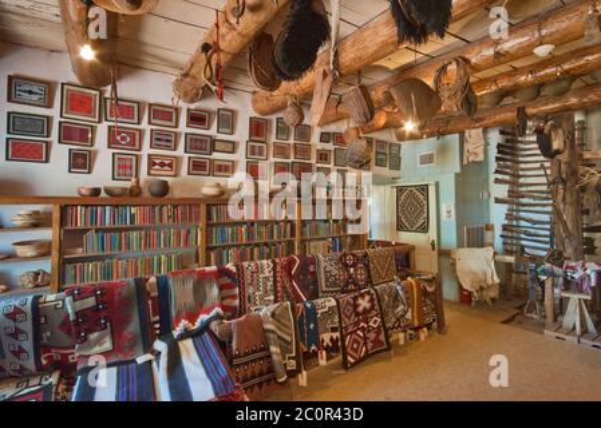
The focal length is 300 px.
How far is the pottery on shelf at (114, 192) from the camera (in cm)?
286.3
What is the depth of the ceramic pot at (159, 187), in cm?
307.0
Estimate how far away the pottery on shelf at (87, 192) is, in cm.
273.4
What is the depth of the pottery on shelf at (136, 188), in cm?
297.9
